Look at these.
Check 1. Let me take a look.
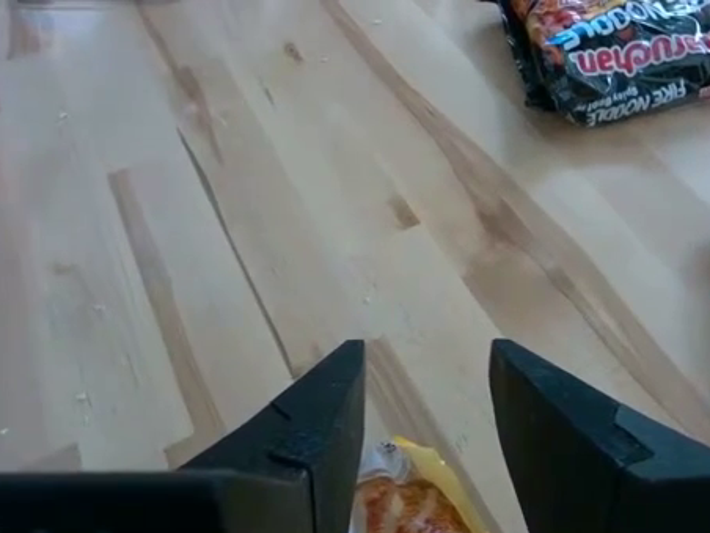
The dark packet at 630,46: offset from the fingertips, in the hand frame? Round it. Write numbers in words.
Right eleven centimetres, up eight centimetres and forward twenty centimetres
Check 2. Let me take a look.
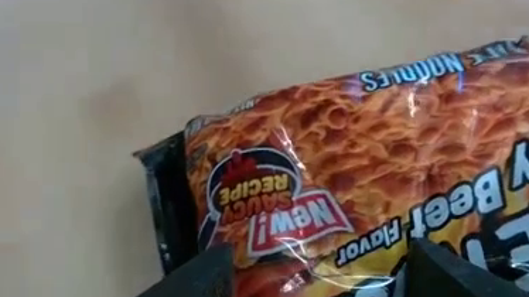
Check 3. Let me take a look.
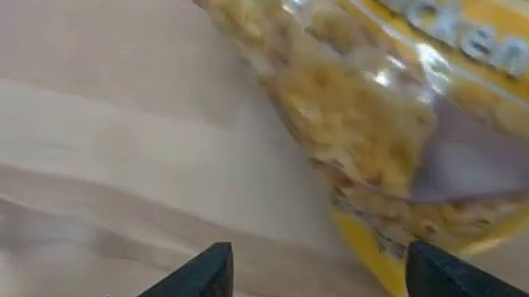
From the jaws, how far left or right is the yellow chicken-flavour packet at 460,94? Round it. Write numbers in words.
Right three centimetres
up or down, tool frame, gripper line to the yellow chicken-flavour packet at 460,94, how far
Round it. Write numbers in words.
Up four centimetres
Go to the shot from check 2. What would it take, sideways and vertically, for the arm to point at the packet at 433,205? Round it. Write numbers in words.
Right two centimetres and up two centimetres
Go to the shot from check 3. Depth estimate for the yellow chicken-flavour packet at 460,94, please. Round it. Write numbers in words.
Ten centimetres
